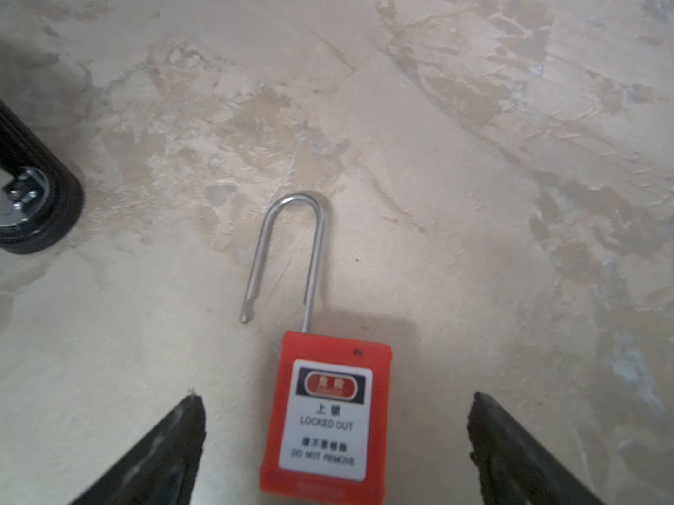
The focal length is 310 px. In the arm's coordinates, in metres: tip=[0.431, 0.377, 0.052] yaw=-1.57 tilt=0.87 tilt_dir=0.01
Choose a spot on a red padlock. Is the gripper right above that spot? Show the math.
Red padlock: pixel (327, 417)
Going straight down, the gripper lands at: (335, 415)
Gap right in the picture ≈ -0.003 m
Gap up in the picture ≈ 0.000 m
Picture right, in the arm's axes = (cos(yaw), sin(yaw)) = (cos(-1.57), sin(-1.57)) = (0.001, -1.000)
Picture up, in the arm's axes = (-sin(yaw), cos(yaw)) = (1.000, 0.001)
Move = gap right · picture right + gap up · picture up = -0.003 · (0.001, -1.000) + 0.000 · (1.000, 0.001) = (0.000, 0.003) m
Goal = tip + move = (0.431, 0.377) + (0.000, 0.003) = (0.431, 0.380) m
Length of the move = √(0.000² + 0.003²) = 0.003 m
Lined up (within 0.02 m)? 0.003 < 0.02, so yes
